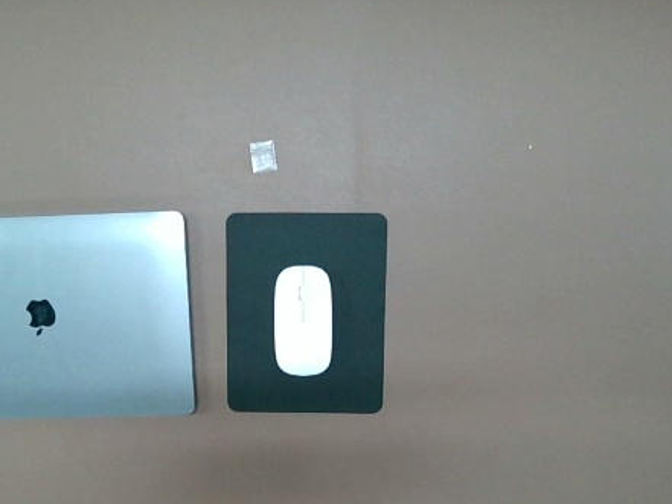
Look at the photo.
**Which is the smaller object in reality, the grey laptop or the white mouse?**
the white mouse

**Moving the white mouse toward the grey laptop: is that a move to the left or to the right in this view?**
left

